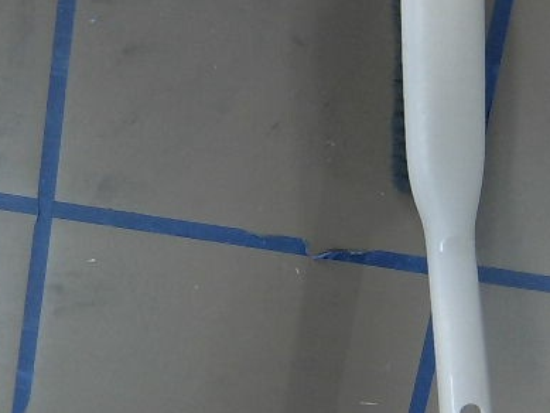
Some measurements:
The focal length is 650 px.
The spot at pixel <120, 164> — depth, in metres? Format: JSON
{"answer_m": 0.370}
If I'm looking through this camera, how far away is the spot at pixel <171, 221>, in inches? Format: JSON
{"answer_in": 14.9}
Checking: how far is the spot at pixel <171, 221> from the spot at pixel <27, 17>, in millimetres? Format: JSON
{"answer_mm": 139}
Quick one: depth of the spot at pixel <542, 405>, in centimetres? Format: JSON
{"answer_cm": 41.0}
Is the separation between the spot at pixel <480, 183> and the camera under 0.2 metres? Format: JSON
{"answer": false}
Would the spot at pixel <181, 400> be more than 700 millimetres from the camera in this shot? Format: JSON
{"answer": false}
